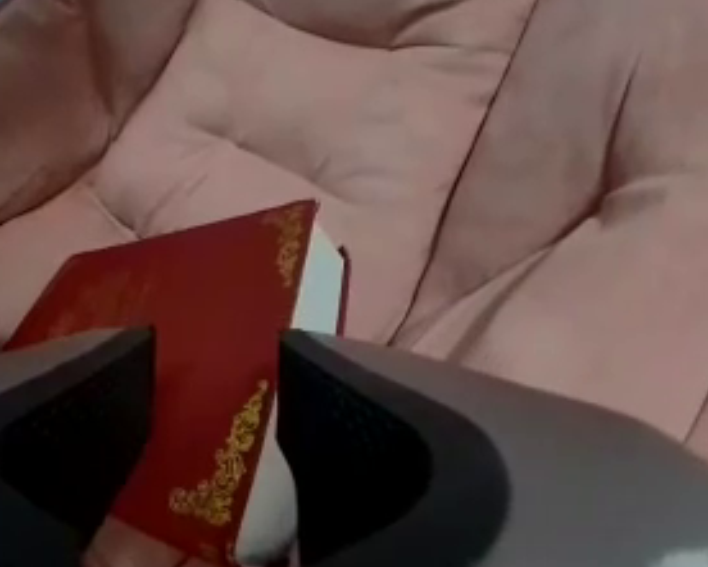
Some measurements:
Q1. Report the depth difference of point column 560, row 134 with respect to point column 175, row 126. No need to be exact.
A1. -5 inches

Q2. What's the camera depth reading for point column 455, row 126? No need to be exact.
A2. 11 inches

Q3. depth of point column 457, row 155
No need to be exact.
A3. 11 inches

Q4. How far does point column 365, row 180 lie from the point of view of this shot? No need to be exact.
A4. 12 inches

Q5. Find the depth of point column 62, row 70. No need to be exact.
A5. 11 inches

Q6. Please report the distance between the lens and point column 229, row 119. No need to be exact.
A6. 14 inches

